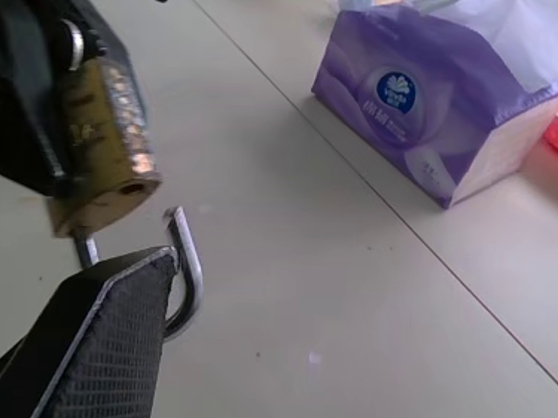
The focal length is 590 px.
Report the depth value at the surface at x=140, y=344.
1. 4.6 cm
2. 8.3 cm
2
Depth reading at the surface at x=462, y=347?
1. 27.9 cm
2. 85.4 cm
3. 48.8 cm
1
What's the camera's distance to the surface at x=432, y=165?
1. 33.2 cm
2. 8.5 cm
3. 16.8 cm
1
